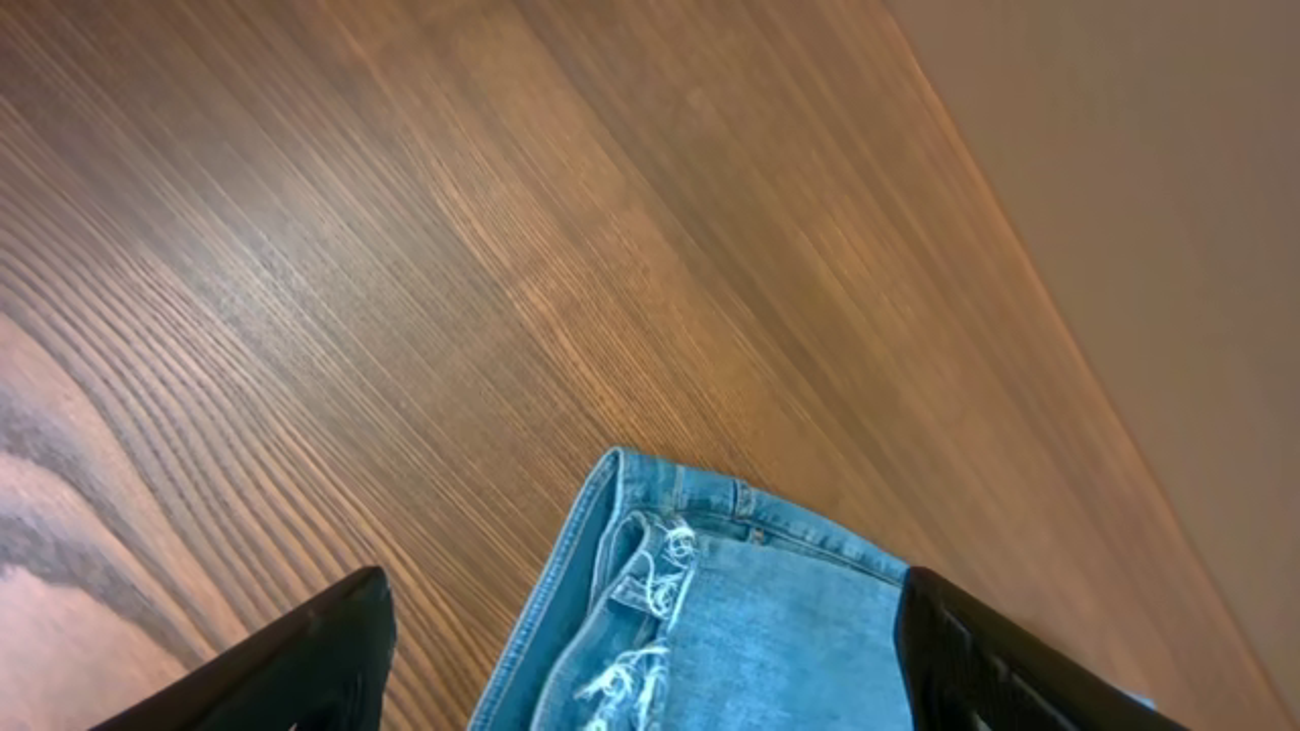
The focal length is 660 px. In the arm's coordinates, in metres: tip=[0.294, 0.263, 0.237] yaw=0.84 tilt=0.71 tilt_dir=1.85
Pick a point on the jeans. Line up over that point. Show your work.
Jeans: pixel (705, 622)
Where the gripper would land: (433, 494)
Offset right in the image ≈ 0.137 m
Offset up in the image ≈ -0.067 m
Image right, in the arm's axes = (cos(yaw), sin(yaw)) = (cos(0.84), sin(0.84)) = (0.667, 0.745)
Image up, in the arm's axes = (-sin(yaw), cos(yaw)) = (-0.745, 0.667)
Move = offset right * image right + offset up * image up = 0.137 * (0.667, 0.745) + (-0.067) * (-0.745, 0.667) = (0.141, 0.057) m
Goal = tip + move = (0.294, 0.263) + (0.141, 0.057) = (0.435, 0.320) m
Length of the move = sqrt(0.141^2 + 0.057^2) = 0.152 m
Lined up before moving (within 0.02 m)? 0.152 >= 0.02, so no
